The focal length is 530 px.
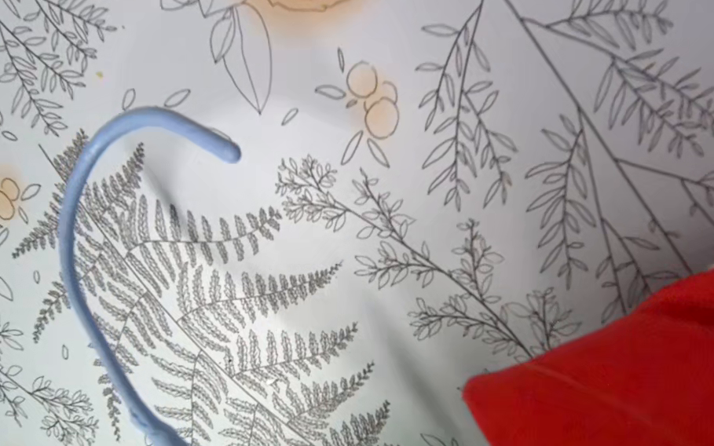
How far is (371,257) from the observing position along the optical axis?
0.154 m

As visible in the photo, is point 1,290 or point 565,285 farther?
point 1,290

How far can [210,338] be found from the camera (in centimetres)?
16.5

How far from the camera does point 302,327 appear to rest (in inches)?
6.29

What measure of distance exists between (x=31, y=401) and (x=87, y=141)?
93mm

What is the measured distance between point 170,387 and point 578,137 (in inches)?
5.55

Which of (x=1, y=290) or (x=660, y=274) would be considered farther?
(x=1, y=290)

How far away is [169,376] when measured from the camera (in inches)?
6.66

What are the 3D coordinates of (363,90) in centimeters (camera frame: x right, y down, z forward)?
(0.1, -3.2, 14.9)

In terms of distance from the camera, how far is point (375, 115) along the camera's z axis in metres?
0.149

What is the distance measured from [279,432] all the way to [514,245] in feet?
0.300

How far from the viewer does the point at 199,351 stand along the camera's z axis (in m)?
0.166

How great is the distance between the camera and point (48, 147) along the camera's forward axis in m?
0.164

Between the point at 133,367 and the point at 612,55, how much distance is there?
164mm

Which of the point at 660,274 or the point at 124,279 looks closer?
the point at 660,274

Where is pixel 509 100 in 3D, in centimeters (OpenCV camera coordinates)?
(3.8, -2.8, 14.4)

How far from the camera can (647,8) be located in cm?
13.8

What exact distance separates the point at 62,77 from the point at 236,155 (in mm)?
58

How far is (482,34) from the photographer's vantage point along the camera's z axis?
14.3 cm

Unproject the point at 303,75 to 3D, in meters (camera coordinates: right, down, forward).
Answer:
(-0.015, -0.036, 0.150)

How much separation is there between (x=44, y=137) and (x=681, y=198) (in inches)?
7.13
